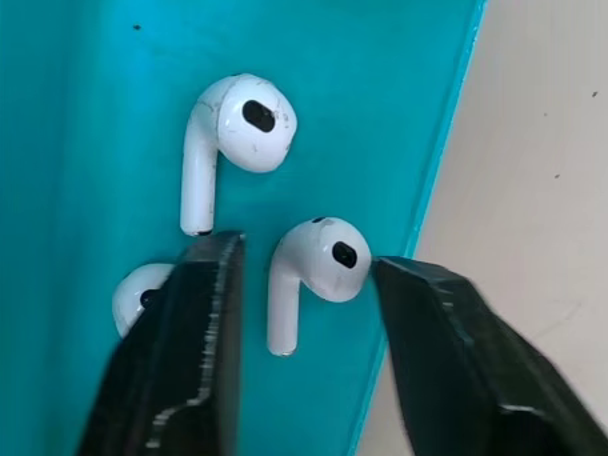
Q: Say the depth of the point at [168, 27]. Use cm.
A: I'd estimate 9.9 cm.
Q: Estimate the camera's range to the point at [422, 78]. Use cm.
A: I'd estimate 10.0 cm.
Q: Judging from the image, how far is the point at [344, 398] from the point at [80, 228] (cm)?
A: Looks like 6.6 cm.
